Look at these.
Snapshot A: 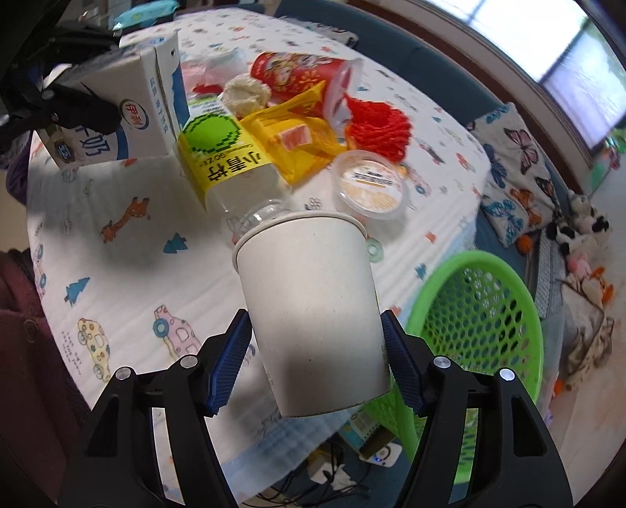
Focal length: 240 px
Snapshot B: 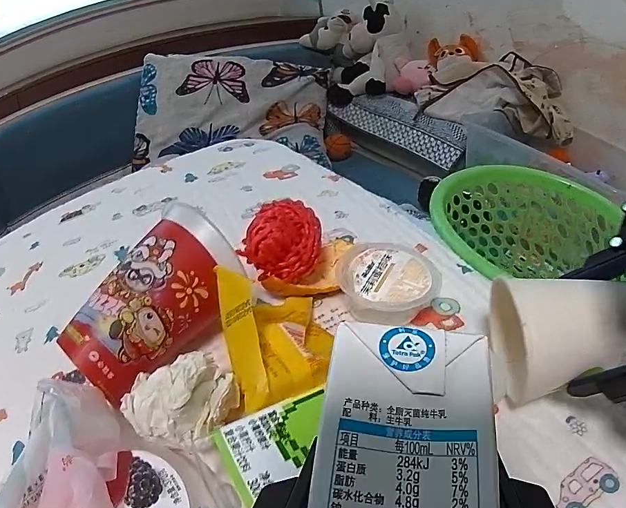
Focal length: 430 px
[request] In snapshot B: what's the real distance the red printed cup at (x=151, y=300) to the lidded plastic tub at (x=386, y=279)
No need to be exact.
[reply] 6 inches.
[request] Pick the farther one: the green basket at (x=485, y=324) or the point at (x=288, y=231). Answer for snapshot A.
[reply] The green basket at (x=485, y=324).
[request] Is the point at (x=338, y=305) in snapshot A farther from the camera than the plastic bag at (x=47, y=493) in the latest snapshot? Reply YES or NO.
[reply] NO.
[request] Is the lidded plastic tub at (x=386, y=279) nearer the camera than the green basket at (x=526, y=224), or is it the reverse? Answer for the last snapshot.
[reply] The lidded plastic tub.
